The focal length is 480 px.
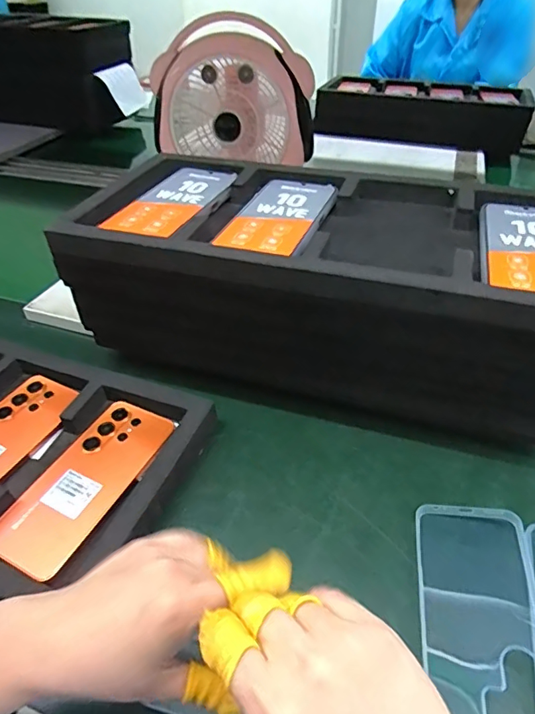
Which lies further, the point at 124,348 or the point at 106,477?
the point at 124,348

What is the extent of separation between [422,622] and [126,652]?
0.693 feet

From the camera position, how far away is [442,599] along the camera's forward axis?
1.158 ft

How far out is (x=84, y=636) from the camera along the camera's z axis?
0.777ft

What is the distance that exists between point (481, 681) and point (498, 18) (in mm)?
1549

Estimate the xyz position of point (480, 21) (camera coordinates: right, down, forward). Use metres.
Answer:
(0.574, -0.905, 1.286)

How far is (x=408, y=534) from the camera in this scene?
390mm

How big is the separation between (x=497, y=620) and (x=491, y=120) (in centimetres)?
107.6

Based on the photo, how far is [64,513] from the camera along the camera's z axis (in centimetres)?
40.2

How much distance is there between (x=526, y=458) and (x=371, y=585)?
19.6 cm

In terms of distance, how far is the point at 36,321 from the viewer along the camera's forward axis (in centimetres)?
63.0

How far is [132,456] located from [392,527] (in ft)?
0.788

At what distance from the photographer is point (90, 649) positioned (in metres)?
0.234

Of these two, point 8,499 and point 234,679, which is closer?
point 234,679

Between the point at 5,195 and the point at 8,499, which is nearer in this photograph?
the point at 8,499

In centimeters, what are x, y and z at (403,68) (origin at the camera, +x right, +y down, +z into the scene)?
(41.1, -87.2, 144.1)

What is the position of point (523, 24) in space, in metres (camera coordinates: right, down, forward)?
(0.688, -0.893, 1.282)

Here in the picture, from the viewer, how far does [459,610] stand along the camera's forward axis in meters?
0.347

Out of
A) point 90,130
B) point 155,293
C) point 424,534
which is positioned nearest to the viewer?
point 424,534

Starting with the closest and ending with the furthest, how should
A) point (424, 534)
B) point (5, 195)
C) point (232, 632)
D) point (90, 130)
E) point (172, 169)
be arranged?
point (232, 632)
point (424, 534)
point (172, 169)
point (5, 195)
point (90, 130)

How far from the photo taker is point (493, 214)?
45.2 cm

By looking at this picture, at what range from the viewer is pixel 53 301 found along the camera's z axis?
62.9 cm

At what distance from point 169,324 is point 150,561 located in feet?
0.891
